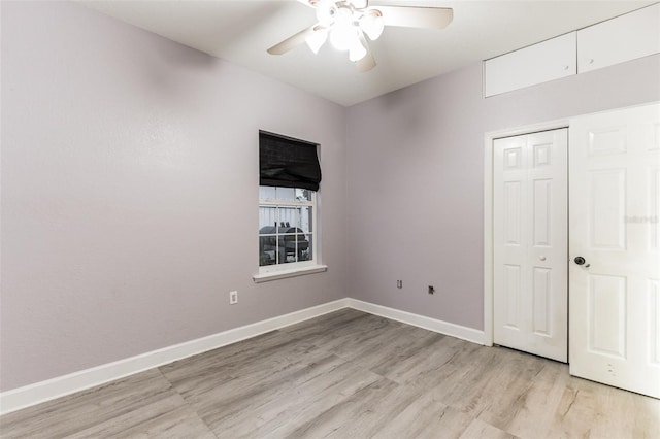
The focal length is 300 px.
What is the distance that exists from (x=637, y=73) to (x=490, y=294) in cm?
213

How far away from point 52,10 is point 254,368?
3.10m

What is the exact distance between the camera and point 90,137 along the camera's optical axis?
229 cm

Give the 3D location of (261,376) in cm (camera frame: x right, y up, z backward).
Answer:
(-56, -128, -243)

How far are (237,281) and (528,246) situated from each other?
288 cm

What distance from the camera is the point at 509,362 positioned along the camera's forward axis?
2.65 m

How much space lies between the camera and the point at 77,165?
2236 millimetres

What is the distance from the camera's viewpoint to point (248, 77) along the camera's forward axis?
3203 mm

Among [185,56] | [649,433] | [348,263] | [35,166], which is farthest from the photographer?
[348,263]

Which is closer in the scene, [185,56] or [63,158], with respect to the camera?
[63,158]

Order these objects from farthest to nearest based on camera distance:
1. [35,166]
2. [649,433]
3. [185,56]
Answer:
[185,56], [35,166], [649,433]

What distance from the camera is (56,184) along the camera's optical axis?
7.06 ft

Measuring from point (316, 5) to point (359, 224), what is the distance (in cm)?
283

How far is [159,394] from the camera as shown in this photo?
2186 mm

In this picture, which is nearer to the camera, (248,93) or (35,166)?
(35,166)

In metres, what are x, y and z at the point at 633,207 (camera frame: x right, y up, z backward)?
(2.24, 0.09, -2.20)

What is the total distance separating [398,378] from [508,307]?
4.52ft

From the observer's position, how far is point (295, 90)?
143 inches

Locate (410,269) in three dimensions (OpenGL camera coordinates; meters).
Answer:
(0.98, -0.61, -3.62)

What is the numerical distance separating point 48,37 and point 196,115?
1064 mm

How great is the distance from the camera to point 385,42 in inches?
106

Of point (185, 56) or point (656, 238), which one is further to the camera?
point (185, 56)

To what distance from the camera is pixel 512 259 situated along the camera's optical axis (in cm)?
291
